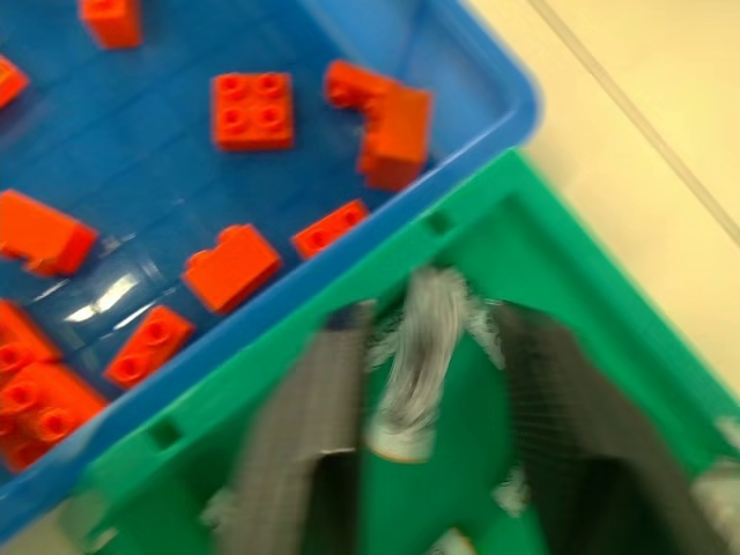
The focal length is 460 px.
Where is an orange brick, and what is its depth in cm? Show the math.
Position in the image: (332, 226)
Edge pixels: (297, 249), (364, 208)
Apparent size = sqrt((364 - 297)^2 + (249 - 208)^2) = 79 px
True size: about 3.1 cm
Depth = focal length * true size / apparent size = 460 * 3.1 / 79 = 18.1 cm
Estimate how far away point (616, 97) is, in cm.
23.3
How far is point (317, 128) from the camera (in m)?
0.204
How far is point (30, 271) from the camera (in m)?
0.179
